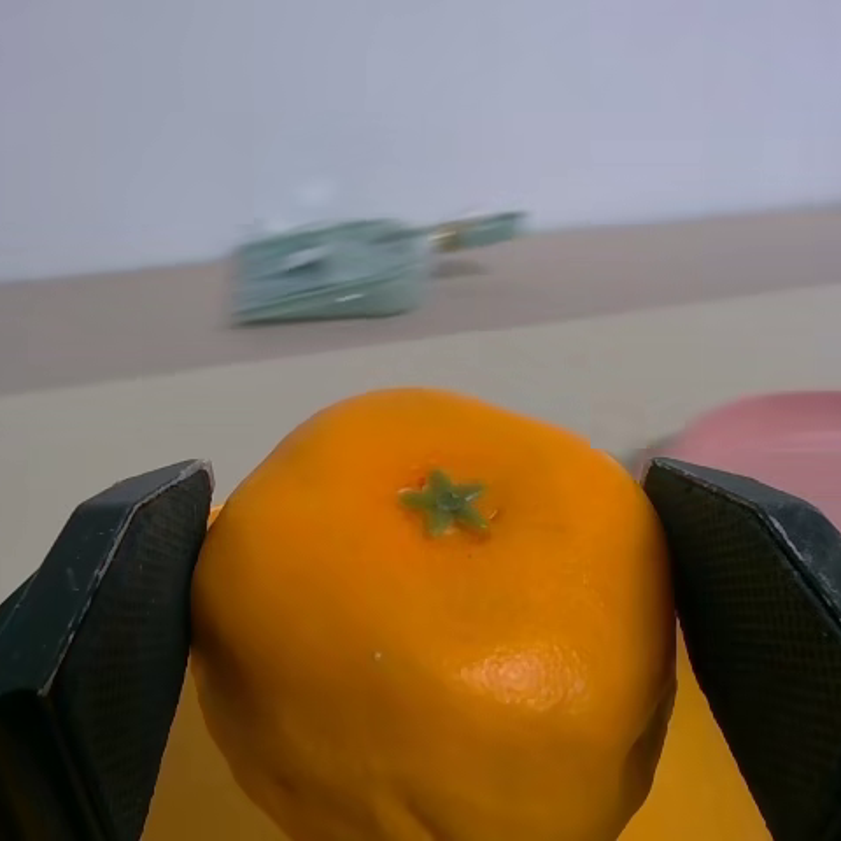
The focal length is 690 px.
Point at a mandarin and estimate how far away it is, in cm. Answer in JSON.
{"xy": [437, 614], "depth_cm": 7.3}
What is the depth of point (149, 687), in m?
0.073
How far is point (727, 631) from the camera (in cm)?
7.9
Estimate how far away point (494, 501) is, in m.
0.084
